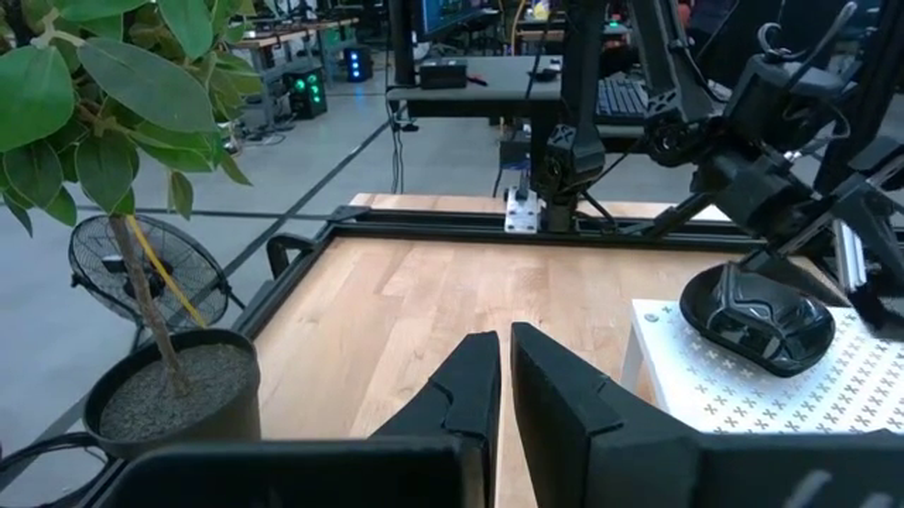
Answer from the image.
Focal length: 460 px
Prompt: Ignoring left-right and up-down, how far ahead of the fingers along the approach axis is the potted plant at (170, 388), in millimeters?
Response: 207 mm along the approach axis.

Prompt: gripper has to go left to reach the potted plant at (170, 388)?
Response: Yep

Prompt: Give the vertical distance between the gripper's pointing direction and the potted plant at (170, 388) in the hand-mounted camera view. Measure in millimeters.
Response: 166 mm down relative to the gripper axis.

